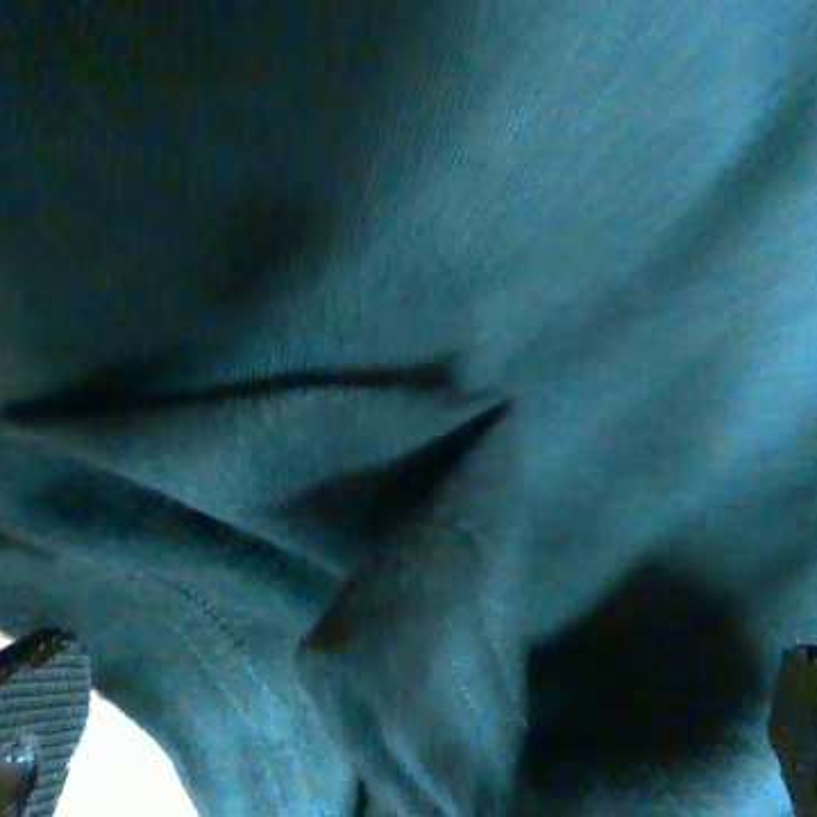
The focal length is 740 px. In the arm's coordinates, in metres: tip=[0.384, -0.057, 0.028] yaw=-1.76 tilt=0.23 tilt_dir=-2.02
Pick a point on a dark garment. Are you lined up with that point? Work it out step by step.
Dark garment: at (457, 361)
Where the gripper would land: (385, 510)
Offset right in the picture ~ 0.011 m
Offset up in the picture ~ 0.026 m
Picture right, in the arm's axes = (cos(yaw), sin(yaw)) = (cos(-1.76), sin(-1.76)) = (-0.188, -0.982)
Picture up, in the arm's axes = (-sin(yaw), cos(yaw)) = (0.982, -0.188)
Move = offset right * picture right + offset up * picture up = 0.011 * (-0.188, -0.982) + 0.026 * (0.982, -0.188) = (0.023, -0.016) m
Target = tip + move = (0.384, -0.057) + (0.023, -0.016) = (0.407, -0.073) m
Length of the move = sqrt(0.023**2 + (-0.016)**2) = 0.028 m
Lined up (within 0.02 m)? 0.028 >= 0.02, so no
